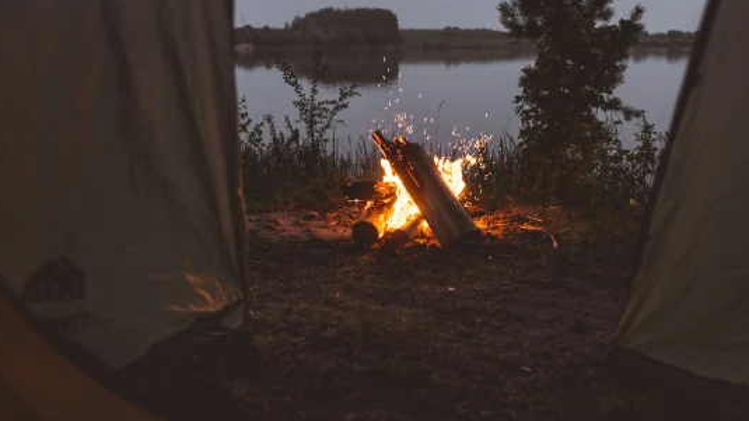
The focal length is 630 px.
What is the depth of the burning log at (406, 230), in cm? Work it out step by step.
Endpoints: (383, 246), (423, 220)
Physical size ≈ 39.4 cm
Apparent size = √((423 − 383)² + (246 − 220)²) = 48 px
Depth = focal length × physical size / apparent size = 630 × 39.4 / 48 = 517.1 cm
